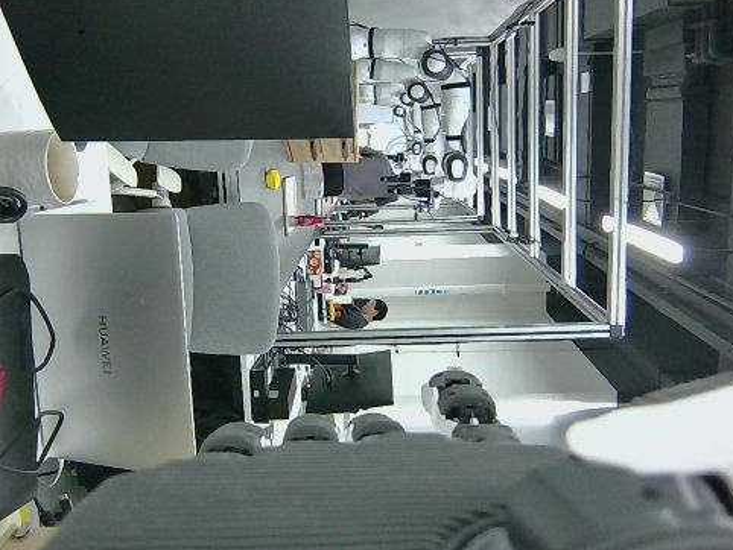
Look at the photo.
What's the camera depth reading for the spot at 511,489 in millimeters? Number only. 90
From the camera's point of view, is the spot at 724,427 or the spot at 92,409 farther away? spot at 92,409
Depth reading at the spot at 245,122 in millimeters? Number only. 711
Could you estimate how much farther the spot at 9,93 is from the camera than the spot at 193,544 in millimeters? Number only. 708
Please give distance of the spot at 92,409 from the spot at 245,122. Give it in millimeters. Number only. 395
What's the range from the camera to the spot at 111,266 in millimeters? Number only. 783
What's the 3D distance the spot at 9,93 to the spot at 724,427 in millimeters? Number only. 846
